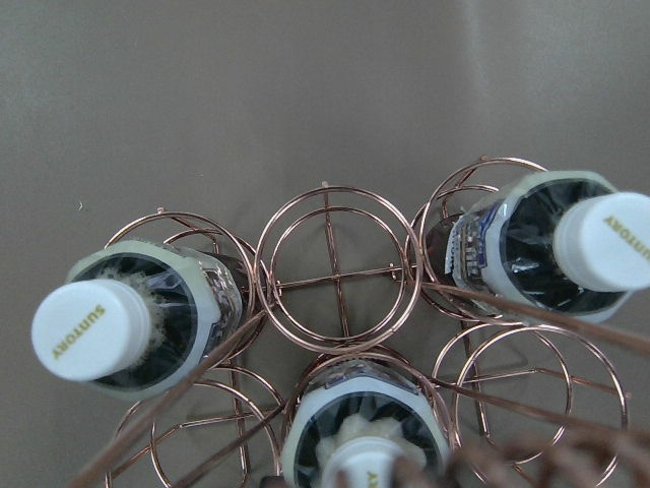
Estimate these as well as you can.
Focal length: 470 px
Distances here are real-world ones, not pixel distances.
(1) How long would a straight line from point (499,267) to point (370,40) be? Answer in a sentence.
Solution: A straight line from point (499,267) to point (370,40) would be 264 millimeters long.
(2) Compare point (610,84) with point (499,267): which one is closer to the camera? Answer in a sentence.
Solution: Between point (610,84) and point (499,267), the one closer to the camera is point (499,267).
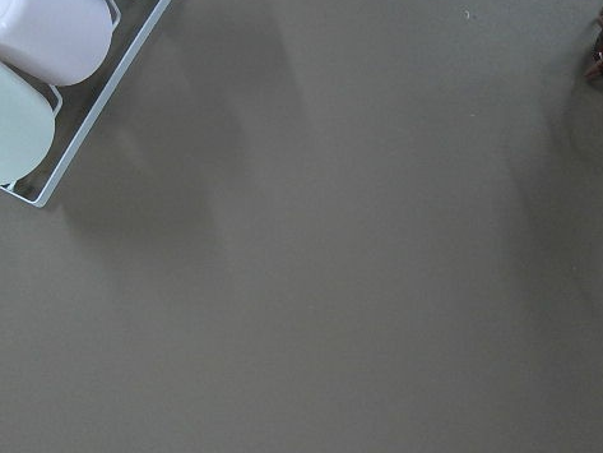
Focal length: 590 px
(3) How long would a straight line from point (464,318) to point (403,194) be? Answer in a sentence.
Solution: A straight line from point (464,318) to point (403,194) would be 105 millimeters long.
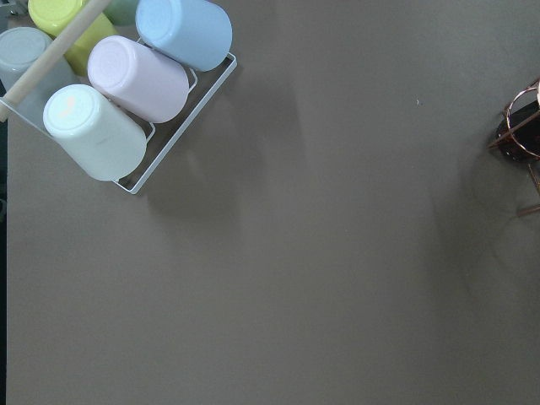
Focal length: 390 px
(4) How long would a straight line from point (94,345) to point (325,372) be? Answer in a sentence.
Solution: A straight line from point (94,345) to point (325,372) would be 271 millimeters long.
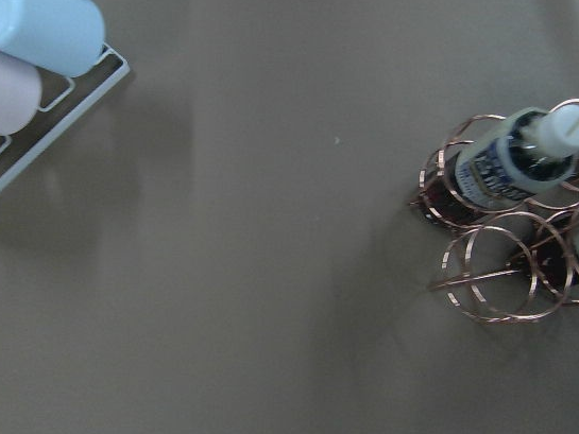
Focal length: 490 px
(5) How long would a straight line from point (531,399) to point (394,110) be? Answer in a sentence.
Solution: A straight line from point (531,399) to point (394,110) would be 311 millimeters long.
